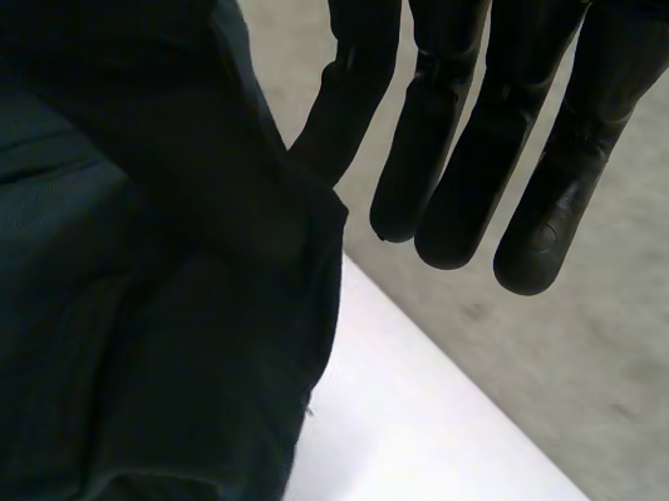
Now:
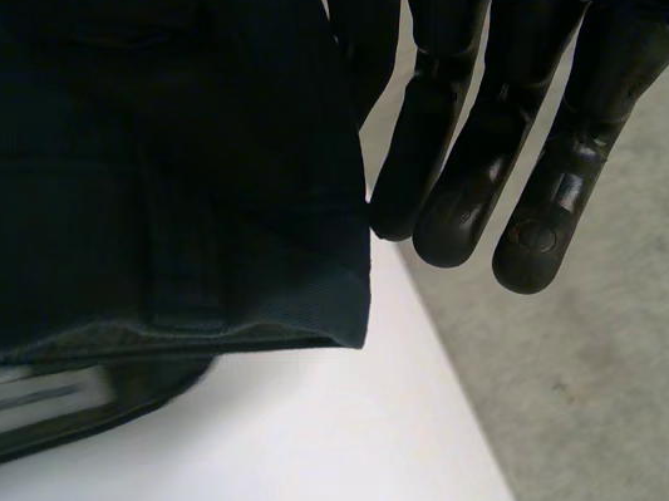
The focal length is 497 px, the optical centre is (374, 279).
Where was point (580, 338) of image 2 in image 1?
[619, 359]
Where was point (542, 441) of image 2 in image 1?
[624, 465]
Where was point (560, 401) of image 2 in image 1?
[625, 422]
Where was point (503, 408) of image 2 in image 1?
[577, 446]
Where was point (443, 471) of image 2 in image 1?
out of view
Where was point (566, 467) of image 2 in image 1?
[657, 483]
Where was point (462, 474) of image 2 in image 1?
out of view
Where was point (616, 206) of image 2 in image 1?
[603, 236]
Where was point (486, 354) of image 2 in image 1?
[541, 402]
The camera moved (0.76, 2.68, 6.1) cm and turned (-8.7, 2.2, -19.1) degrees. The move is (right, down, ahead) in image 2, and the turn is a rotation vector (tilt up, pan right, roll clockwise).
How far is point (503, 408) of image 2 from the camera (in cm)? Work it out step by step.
Match in image 1: (577, 446)
Lens distortion: small
With the camera's turn undone = (577, 446) rotated by (8.7, -2.2, 19.1) degrees = (497, 415)
Parallax in y = 415 - 408 = 7 px, too small to triangulate
Depth by eye ≈ 58.7 cm
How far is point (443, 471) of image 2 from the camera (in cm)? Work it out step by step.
Match in image 1: out of view, so can't triangulate
Depth by eye ≈ 51.9 cm
